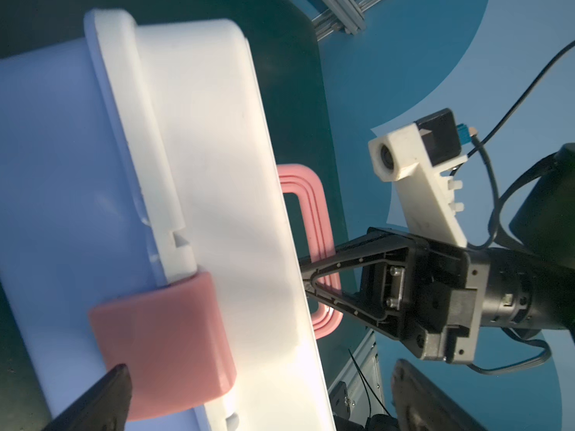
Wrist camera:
remaining stroke from fingertips to the pink handle ... 10.0cm
the pink handle left/right from fingers ... right by 4.1cm
